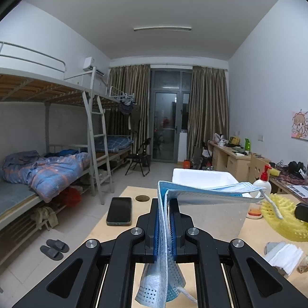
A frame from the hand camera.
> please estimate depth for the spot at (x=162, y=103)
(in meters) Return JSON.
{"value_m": 3.83}
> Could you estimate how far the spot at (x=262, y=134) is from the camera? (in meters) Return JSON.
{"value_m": 1.79}
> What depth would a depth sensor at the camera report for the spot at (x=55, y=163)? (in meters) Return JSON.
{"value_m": 1.19}
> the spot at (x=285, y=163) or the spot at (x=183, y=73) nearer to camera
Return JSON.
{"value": "spot at (x=285, y=163)"}
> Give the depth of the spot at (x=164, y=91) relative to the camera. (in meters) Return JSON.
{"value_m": 3.75}
